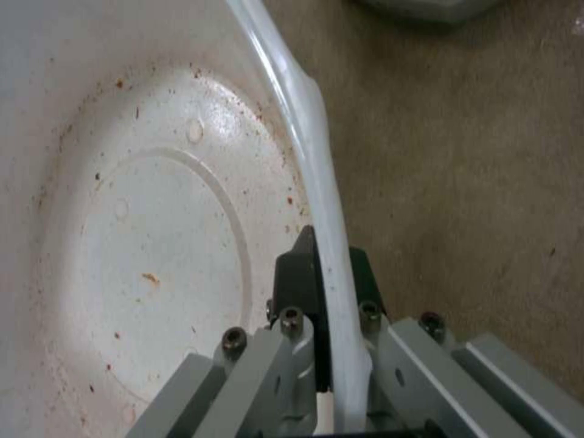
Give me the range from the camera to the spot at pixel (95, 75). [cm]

18.1 centimeters.

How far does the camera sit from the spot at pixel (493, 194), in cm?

60.5 centimeters.

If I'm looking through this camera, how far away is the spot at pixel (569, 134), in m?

0.554 meters.

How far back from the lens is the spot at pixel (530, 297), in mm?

595 millimeters.

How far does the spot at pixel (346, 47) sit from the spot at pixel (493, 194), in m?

0.397 meters.

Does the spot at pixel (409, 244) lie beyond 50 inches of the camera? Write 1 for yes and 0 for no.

0

